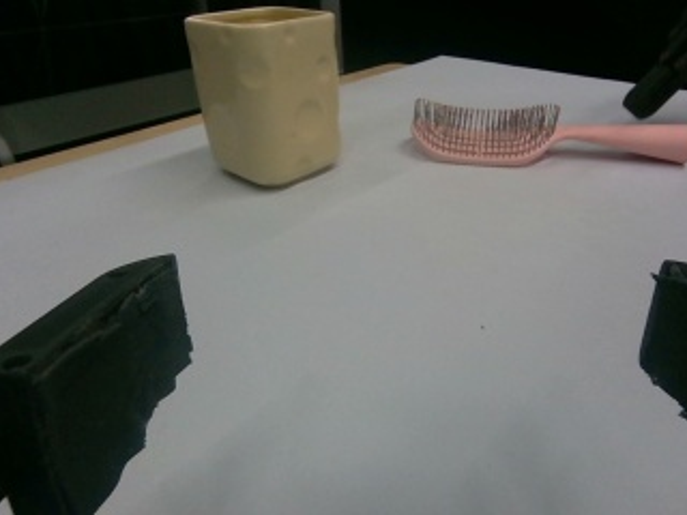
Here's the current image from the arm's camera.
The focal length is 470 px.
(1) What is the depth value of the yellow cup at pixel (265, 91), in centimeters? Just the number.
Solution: 30.8
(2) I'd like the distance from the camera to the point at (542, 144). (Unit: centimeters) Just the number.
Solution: 36.4
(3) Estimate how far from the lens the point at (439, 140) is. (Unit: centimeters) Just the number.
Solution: 38.3
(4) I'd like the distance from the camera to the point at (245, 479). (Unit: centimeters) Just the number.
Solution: 16.2
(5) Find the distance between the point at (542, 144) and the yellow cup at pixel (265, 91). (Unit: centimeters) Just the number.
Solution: 21.8
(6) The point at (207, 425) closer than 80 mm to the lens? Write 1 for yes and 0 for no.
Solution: 0
